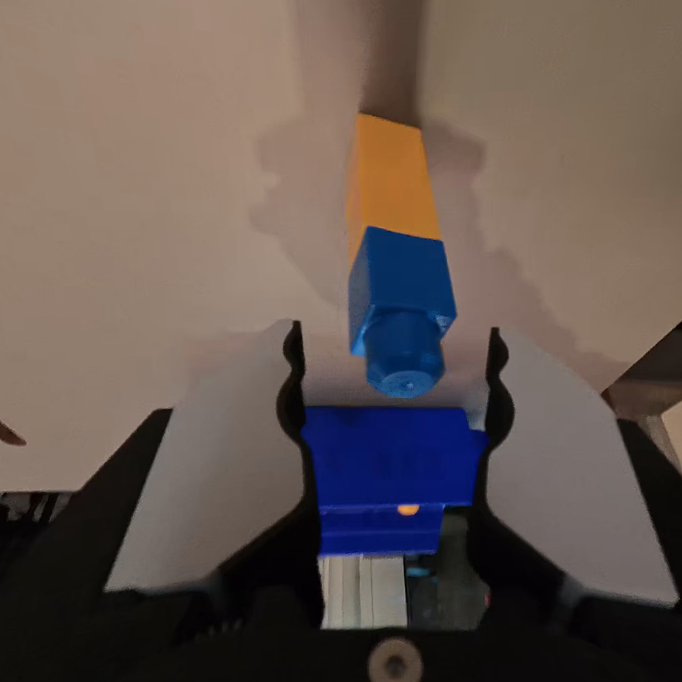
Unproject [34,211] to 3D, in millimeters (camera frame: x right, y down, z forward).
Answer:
(-158, -67, 266)

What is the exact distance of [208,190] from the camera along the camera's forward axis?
0.250m

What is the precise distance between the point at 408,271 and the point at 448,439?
11.92 inches

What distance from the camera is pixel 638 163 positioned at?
222 millimetres

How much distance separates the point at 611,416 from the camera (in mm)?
84

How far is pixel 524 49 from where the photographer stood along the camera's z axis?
18.4cm

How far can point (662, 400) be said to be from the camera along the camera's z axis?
2.103 m

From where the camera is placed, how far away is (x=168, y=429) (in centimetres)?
9.0

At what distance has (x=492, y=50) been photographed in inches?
7.33

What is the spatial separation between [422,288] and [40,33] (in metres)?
0.179

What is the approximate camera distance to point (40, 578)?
0.065m

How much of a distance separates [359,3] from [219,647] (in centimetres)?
20.7

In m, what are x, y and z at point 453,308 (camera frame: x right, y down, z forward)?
(0.040, -0.011, 0.150)

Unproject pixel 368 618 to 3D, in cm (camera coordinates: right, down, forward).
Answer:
(29.6, 267.5, 418.5)

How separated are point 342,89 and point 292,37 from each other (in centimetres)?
2.7

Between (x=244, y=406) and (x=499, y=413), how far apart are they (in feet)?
0.183

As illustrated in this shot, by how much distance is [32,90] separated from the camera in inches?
8.42
